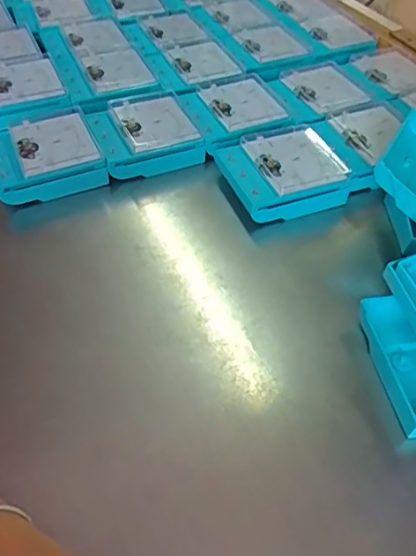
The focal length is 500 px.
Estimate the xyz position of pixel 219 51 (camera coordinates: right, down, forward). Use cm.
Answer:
(1.6, -31.0, 67.8)

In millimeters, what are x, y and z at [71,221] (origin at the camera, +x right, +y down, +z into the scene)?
(-146, -60, 533)

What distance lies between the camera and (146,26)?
0.73m

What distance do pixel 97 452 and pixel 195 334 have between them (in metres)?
0.12

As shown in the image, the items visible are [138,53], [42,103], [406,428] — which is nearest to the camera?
[406,428]

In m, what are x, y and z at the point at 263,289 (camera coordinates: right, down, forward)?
(0.050, 0.011, 0.451)

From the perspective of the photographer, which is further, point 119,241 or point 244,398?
point 119,241

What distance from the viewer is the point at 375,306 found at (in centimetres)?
42.6

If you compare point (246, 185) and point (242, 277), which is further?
point (246, 185)

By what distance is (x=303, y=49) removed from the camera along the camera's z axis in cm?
69.1

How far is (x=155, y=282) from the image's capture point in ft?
1.50

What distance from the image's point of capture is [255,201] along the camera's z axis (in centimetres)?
49.5

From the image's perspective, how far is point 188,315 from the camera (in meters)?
0.44

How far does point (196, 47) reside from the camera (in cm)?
68.6

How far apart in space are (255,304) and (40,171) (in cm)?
25.6

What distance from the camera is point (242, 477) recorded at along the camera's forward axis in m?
0.36

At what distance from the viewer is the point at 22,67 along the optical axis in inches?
25.01

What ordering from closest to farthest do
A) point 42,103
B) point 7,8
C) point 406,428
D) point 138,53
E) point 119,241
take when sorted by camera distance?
1. point 406,428
2. point 119,241
3. point 42,103
4. point 138,53
5. point 7,8

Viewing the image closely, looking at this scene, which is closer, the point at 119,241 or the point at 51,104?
the point at 119,241

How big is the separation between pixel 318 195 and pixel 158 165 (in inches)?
7.02

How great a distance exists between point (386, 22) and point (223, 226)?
19.00 inches

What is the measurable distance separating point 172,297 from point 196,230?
8.9 centimetres

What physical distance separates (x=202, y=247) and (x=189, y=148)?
0.13 metres
